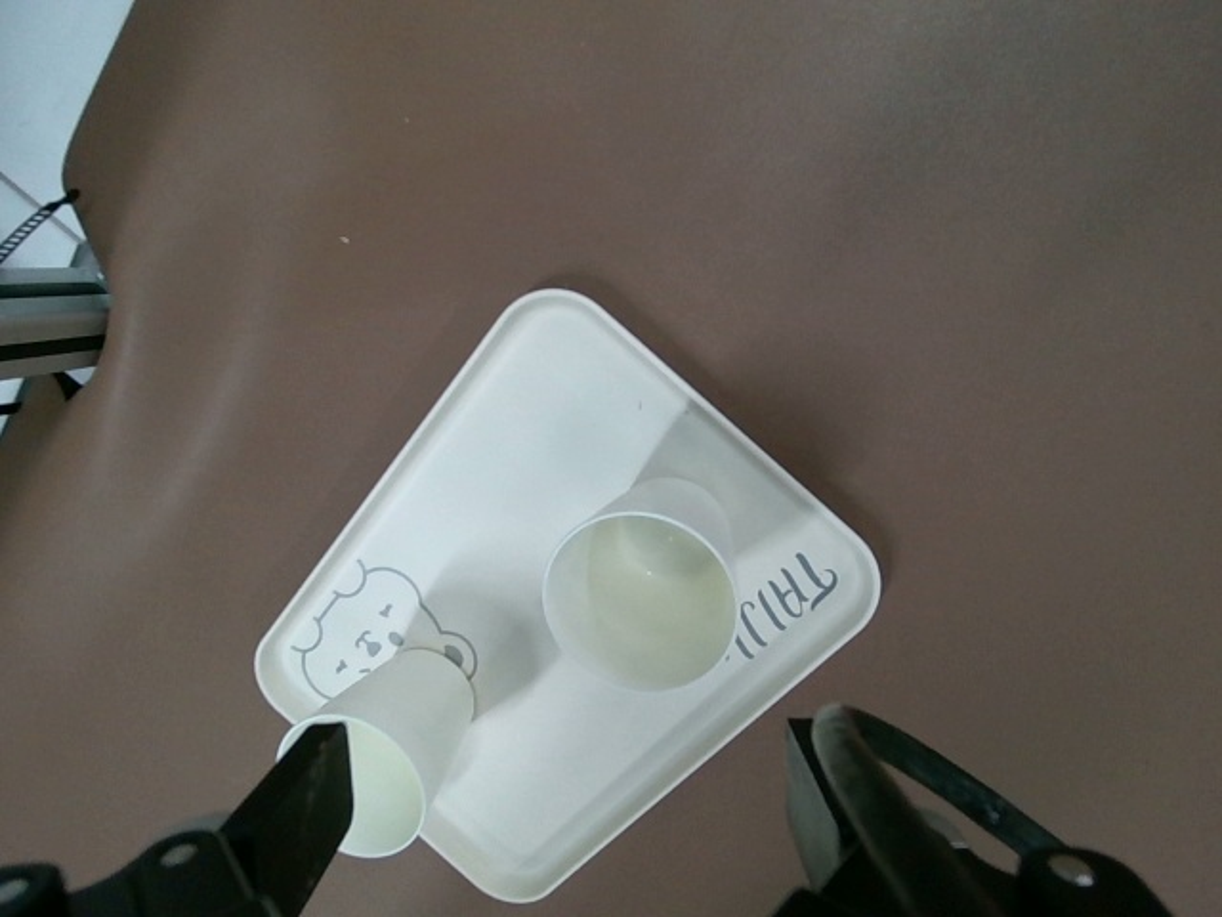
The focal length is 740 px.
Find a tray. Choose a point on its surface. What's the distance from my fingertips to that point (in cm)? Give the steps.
Where the fingertips would meet: at (566, 730), depth ≈ 16.4 cm
Tray: at (562, 411), depth ≈ 35.5 cm
Forward = object depth - fingertip depth = 35.5 - 16.4 = 19.1 cm
Right of the fingertips ≈ -1.4 cm
Down from the fingertips ≈ -8.4 cm
Distance = sqrt(forward^2 + right^2 + down^2) = sqrt(19.1^2 + (-1.4)^2 + (-8.4)^2) = 20.9 cm
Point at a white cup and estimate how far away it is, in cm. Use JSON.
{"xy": [638, 583], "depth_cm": 35.3}
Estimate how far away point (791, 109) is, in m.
0.303
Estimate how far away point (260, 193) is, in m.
0.364
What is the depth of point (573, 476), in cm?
36.2
